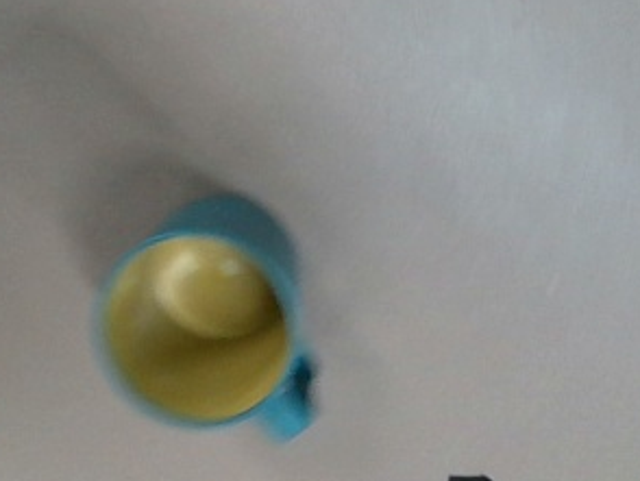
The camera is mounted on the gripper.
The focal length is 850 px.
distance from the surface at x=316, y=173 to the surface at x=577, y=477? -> Approximately 20.2 cm.
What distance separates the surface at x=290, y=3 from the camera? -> The depth is 39.0 cm.
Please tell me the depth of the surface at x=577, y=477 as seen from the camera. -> 44.0 cm.
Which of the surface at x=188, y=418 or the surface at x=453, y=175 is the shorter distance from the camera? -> The surface at x=188, y=418 is nearer.
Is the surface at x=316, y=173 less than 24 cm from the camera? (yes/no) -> No
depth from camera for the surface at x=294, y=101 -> Its depth is about 40.0 cm.
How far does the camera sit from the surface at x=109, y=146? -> The surface at x=109, y=146 sits about 40.8 cm away.
